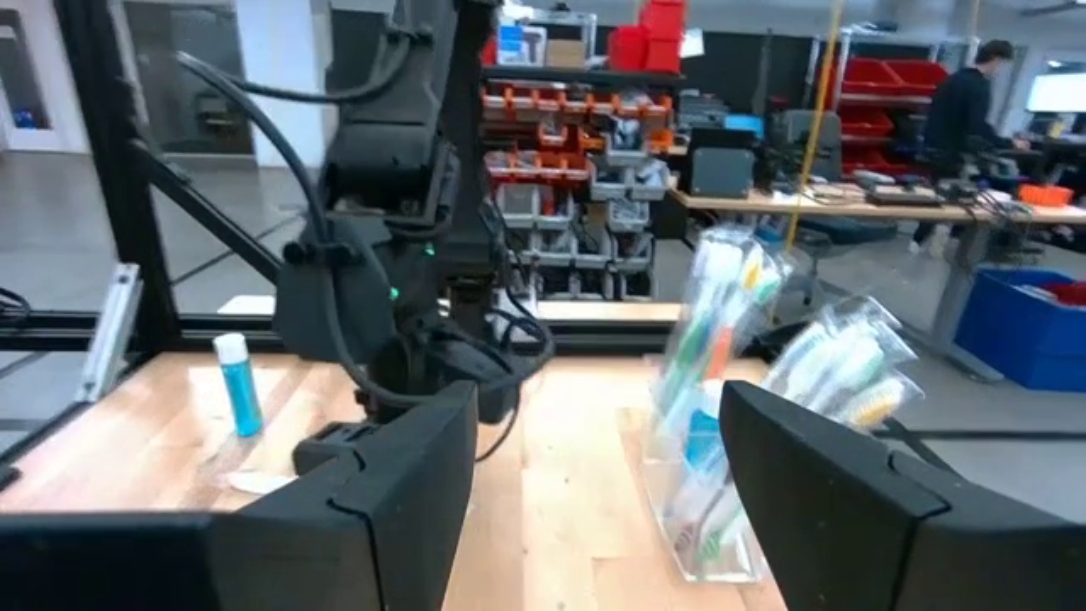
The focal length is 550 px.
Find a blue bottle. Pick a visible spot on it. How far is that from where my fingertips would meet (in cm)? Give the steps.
Where the fingertips would meet: pixel (598, 401), depth ≈ 10.9 cm
Blue bottle: pixel (231, 348), depth ≈ 46.7 cm
Ahead = object depth - fingertip depth = 46.7 - 10.9 = 35.8 cm
Right of the fingertips ≈ -28.0 cm
Down from the fingertips ≈ 1.6 cm
Straight-line distance = √(ahead² + right² + down²) = √(35.8² + (-28.0)² + 1.6²) = 45.5 cm
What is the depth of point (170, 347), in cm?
63.1
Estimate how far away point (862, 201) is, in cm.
231.2
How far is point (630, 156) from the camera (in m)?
2.111
